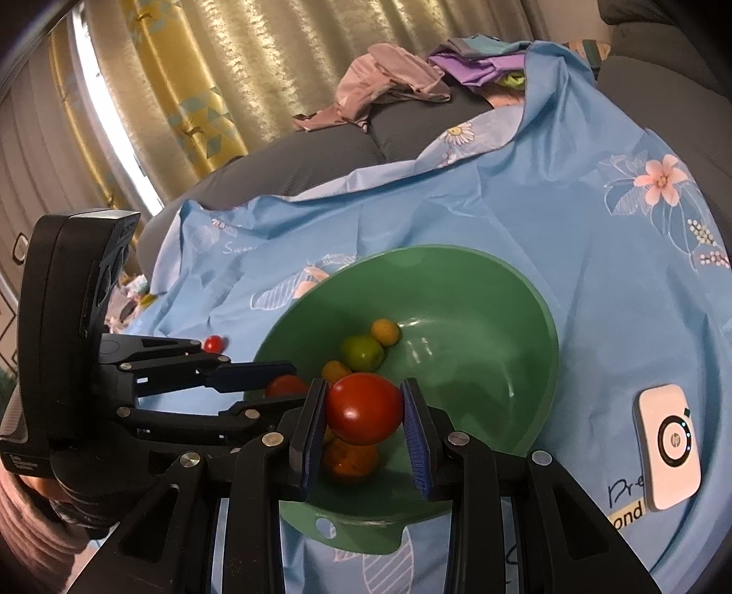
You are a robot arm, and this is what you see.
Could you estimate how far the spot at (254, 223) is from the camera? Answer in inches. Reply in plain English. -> The z-distance from the camera to the spot at (254, 223) is 22.0 in.
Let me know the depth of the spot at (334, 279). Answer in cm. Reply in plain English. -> The z-distance from the camera to the spot at (334, 279) is 24.5 cm.
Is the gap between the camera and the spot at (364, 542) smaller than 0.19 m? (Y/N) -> Y
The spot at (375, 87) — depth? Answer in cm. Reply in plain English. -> The distance between the lens and the spot at (375, 87) is 43.9 cm.
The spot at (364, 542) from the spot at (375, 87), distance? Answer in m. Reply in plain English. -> The 3D distance between the spot at (364, 542) and the spot at (375, 87) comes to 0.660 m.
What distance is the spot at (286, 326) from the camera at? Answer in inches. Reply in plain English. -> The camera is separated from the spot at (286, 326) by 9.1 in.
